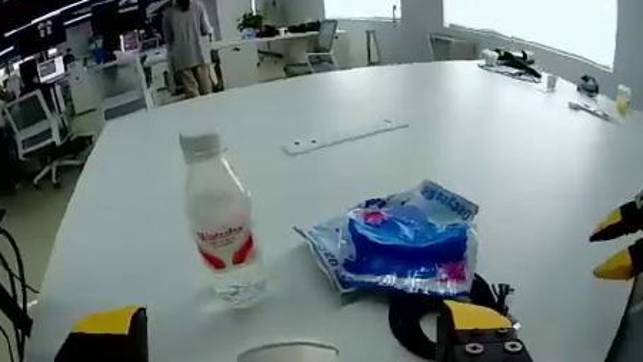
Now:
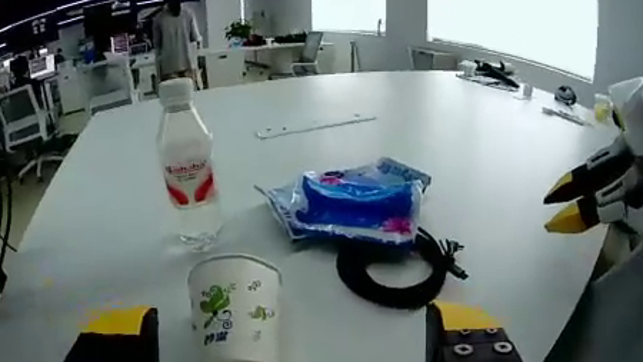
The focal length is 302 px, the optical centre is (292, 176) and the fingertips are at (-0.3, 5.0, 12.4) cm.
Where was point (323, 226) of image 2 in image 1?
[374, 277]
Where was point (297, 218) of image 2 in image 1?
[345, 268]
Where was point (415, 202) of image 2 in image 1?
[469, 246]
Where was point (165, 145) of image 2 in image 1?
[192, 197]
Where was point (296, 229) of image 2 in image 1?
[344, 281]
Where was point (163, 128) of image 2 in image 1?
[190, 180]
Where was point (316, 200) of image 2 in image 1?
[364, 246]
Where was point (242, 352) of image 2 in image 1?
out of view
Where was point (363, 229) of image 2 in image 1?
[418, 280]
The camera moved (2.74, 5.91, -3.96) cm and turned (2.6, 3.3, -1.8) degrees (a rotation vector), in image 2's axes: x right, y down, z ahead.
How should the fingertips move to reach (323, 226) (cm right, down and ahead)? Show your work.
Same point in image 1: (374, 277)
Lens distortion: too large to triangulate
Depth ≈ 30.9 cm
Right of the camera ≈ 3.3 cm
Down from the camera ≈ 5.2 cm
From the fingertips = (right, down, depth) − fingertips = (3.3, 5.2, 30.9) − (-0.3, 5.0, 12.4) = (3.6, 0.2, 18.5) cm
If I closed now, would that point be between the fingertips? no
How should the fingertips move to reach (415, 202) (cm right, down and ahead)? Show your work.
Same point in image 1: (469, 246)
Lens distortion: too large to triangulate
Depth ≈ 29.2 cm
Right of the camera ≈ 12.7 cm
Down from the camera ≈ 2.7 cm
From the fingertips = (right, down, depth) − fingertips = (12.7, 2.7, 29.2) − (-0.3, 5.0, 12.4) = (13.0, -2.3, 16.8) cm
If I closed now, would that point be between the fingertips? no
